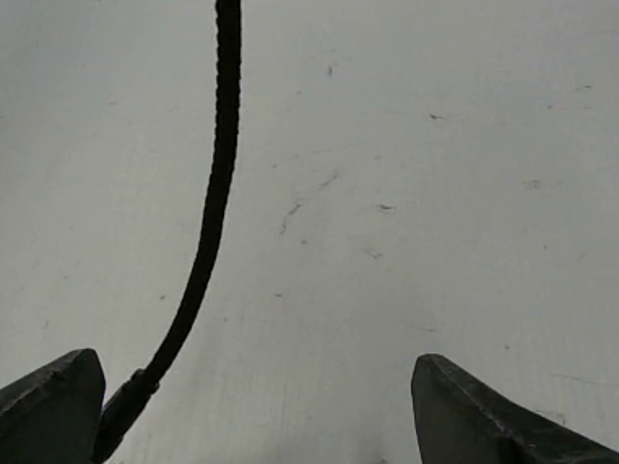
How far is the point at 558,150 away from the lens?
255 mm

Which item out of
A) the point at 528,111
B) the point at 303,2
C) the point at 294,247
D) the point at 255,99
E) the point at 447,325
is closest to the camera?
the point at 447,325

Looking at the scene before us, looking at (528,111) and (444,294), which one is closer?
(444,294)

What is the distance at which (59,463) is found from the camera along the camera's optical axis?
4.62 inches

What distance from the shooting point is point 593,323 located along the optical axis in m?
0.209

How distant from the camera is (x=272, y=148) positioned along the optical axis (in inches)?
10.77

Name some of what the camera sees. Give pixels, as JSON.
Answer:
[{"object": "cable", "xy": [220, 179]}]

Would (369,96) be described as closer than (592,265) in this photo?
No

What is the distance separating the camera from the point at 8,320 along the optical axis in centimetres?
23.5

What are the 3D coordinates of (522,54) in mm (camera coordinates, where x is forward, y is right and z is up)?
(291, 92, 77)

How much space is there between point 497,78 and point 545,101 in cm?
2.3

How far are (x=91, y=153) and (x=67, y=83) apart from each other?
55 mm

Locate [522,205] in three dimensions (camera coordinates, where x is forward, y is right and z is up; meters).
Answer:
(0.241, 0.078, 0.009)

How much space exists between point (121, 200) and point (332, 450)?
139 millimetres

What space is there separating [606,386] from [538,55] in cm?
15.4

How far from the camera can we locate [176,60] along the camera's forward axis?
0.317 m

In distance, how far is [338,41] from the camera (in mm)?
310

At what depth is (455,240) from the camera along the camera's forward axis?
235mm
